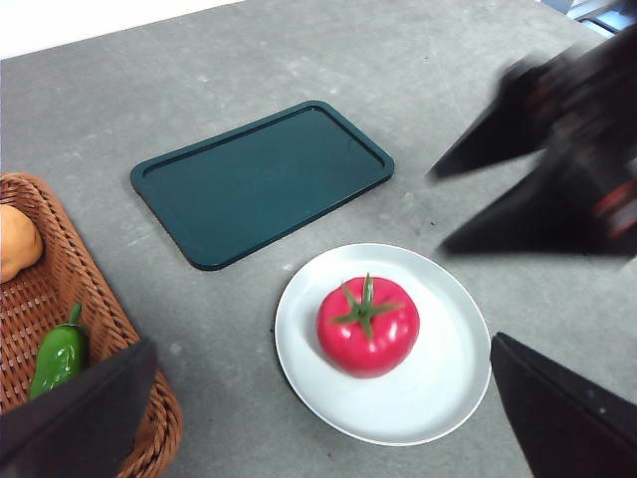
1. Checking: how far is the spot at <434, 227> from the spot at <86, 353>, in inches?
13.8
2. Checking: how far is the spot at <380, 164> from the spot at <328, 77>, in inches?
7.8
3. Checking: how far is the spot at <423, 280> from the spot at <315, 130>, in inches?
9.8
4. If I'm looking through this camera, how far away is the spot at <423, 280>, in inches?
17.2
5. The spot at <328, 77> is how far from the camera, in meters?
0.661
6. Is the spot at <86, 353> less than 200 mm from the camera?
No.
